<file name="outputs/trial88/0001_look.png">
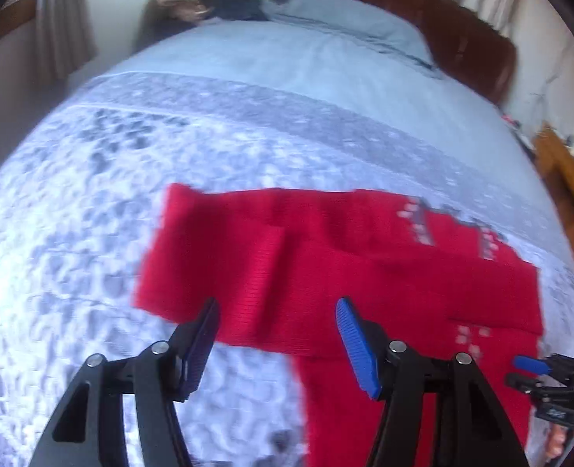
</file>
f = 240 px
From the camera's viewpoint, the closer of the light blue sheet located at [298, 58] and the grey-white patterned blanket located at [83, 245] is the grey-white patterned blanket.
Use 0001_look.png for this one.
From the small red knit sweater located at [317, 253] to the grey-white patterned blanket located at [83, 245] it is 237 millimetres.
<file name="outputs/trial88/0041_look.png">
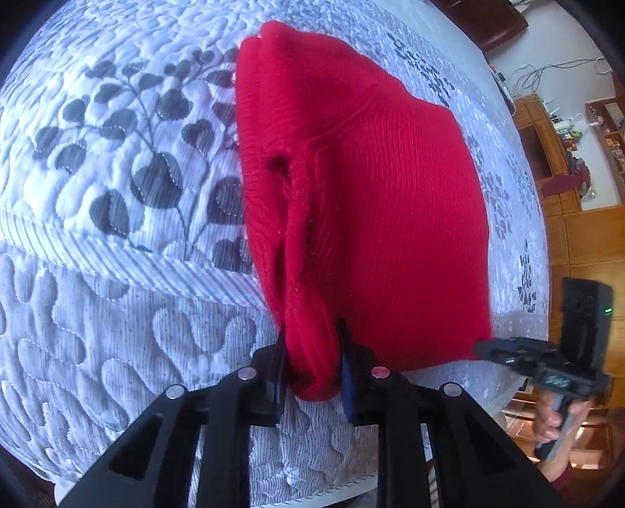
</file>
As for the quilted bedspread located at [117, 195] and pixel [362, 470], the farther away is pixel [362, 470].
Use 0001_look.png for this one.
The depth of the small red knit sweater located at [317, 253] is 225 millimetres.
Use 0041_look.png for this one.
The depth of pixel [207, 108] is 109 millimetres.
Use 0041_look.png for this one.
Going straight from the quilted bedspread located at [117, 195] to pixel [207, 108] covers 73 millimetres.
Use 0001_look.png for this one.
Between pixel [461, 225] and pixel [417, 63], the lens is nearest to pixel [461, 225].
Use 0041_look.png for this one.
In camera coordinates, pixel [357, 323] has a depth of 132 millimetres.
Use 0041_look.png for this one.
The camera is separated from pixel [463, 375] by 217 millimetres.
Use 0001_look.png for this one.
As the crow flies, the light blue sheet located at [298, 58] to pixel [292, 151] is 427 millimetres.
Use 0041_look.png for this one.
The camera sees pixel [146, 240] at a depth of 88 millimetres.
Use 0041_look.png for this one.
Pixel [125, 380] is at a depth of 74 millimetres.
